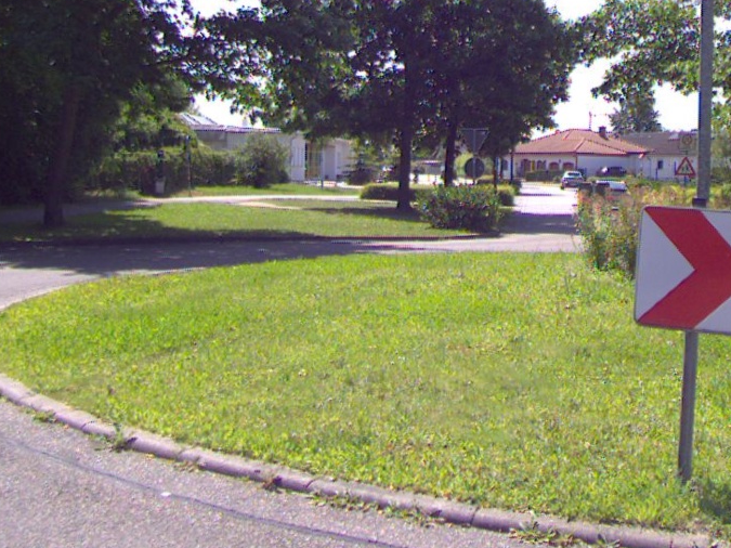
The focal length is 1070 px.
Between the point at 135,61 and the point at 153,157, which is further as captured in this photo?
the point at 153,157

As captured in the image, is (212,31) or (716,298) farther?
(212,31)

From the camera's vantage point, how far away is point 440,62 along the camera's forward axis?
3298 cm

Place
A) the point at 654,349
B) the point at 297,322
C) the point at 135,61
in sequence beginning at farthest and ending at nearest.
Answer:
the point at 135,61
the point at 297,322
the point at 654,349

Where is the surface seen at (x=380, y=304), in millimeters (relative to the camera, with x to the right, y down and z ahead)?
(132, 227, 8643)

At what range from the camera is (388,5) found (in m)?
32.9

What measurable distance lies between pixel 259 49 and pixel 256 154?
1183 inches

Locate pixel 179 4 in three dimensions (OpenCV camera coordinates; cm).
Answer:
(-387, -538, 2199)

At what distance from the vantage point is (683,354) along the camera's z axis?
6988 millimetres

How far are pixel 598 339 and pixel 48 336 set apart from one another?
12.6 ft

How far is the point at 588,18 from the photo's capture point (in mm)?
32801

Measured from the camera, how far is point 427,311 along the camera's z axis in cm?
830

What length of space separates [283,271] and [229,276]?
0.70 m

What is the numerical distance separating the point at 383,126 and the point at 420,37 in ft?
28.9

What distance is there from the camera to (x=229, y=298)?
9568 millimetres

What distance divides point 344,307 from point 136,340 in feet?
6.09

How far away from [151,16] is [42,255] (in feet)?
20.8

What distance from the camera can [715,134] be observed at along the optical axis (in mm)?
59444

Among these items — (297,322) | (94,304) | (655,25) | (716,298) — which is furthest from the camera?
(655,25)

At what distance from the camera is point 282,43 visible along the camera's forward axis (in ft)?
65.6

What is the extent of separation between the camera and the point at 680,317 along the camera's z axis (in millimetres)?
4601

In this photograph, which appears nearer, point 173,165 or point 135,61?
point 135,61

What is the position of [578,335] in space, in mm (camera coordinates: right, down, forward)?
(1494, 410, 7476)
